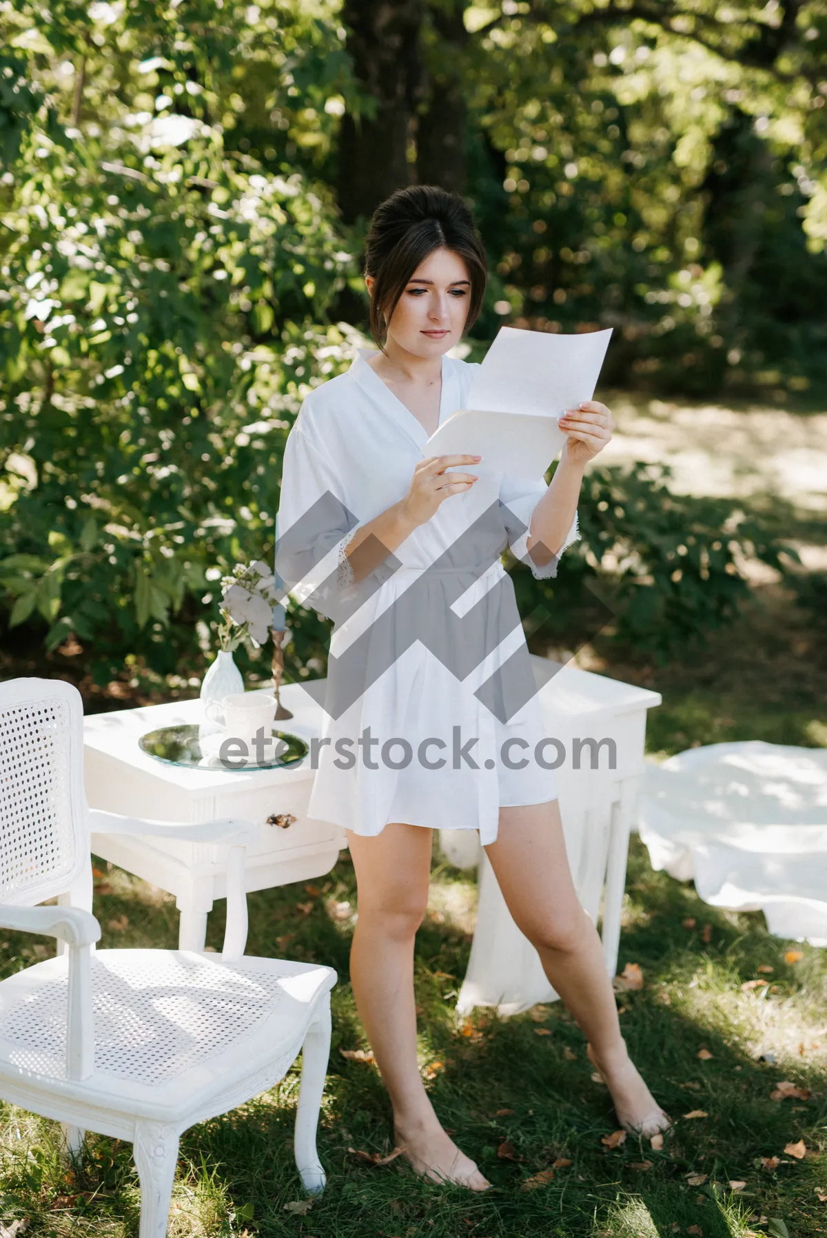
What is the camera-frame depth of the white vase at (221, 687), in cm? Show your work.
Edges: (234, 662), (199, 733)
Real size across the line of sight ≈ 19.1 cm
Size in pixels = √((234 − 199)² + (733 − 662)²) = 79 px
Focal length ≈ 1190 px
Depth = focal length × real size / size in pixels = 1190 × 19.1 / 79 = 287.7 cm
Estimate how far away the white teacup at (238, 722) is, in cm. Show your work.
Edges: (200, 744), (276, 744)
Real size across the line of sight ≈ 17.9 cm
Size in pixels = 276 − 200 = 76 px
Depth = focal length × real size / size in pixels = 1190 × 17.9 / 76 = 280.3 cm
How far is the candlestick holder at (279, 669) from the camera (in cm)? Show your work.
Edges: (278, 630), (283, 720)
Real size across the line of sight ≈ 23.4 cm
Size in pixels = √((283 − 278)² + (720 − 630)²) = 90 px
Depth = focal length × real size / size in pixels = 1190 × 23.4 / 90 = 309.4 cm
